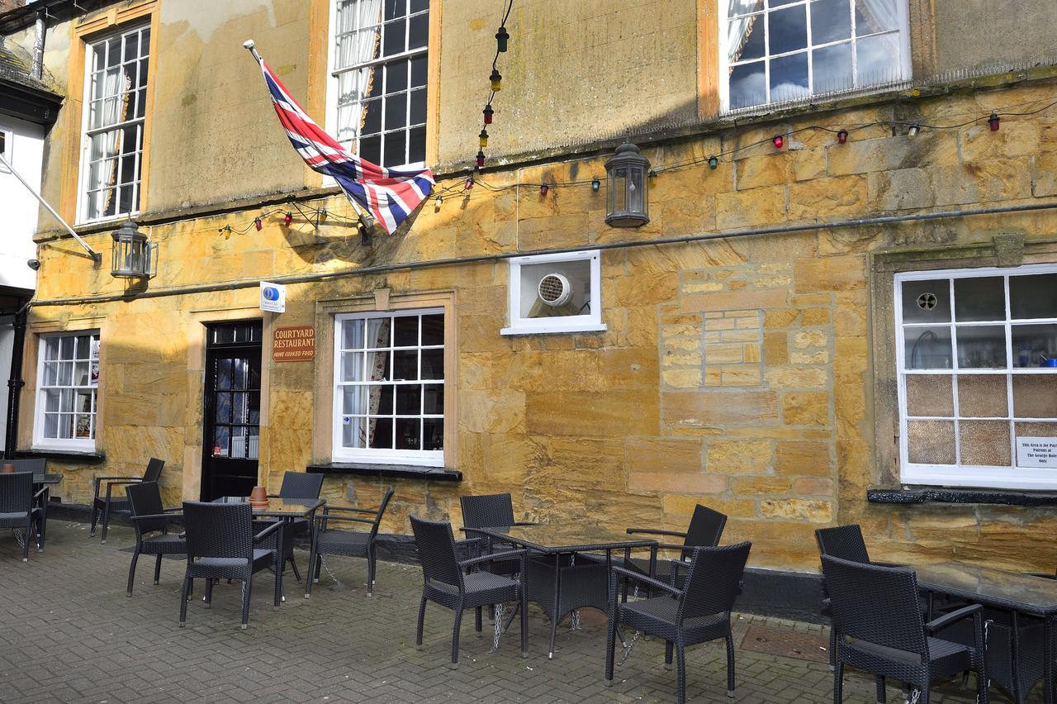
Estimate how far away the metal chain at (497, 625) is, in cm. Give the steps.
Opposite edges: (500, 603), (496, 650)
Actual span ≈ 31.1 cm
Apparent span = √((500 - 496)² + (650 - 603)²) = 47 px
Focal length ≈ 770 px
Distance from the camera = focal length · actual span / apparent span = 770 · 31.1 / 47 = 509.5 cm
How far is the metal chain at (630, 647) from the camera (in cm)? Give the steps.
Opposite edges: (638, 631), (619, 664)
Actual span ≈ 24.8 cm
Apparent span = √((638 - 619)² + (664 - 631)²) = 38 px
Distance from the camera = focal length · actual span / apparent span = 770 · 24.8 / 38 = 502.5 cm
